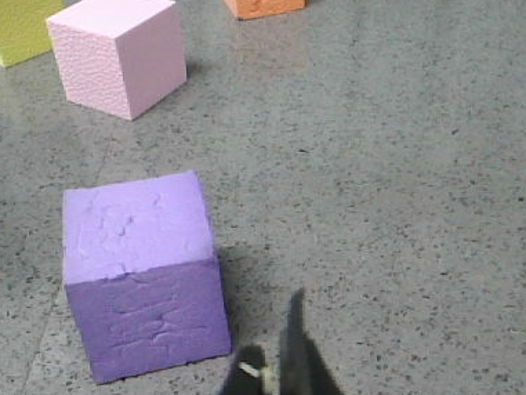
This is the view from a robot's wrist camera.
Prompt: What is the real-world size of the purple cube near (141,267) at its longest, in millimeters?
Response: 81 mm.

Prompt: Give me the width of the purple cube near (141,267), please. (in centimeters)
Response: 5.7 cm.

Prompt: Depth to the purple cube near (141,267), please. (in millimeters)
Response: 258 mm.

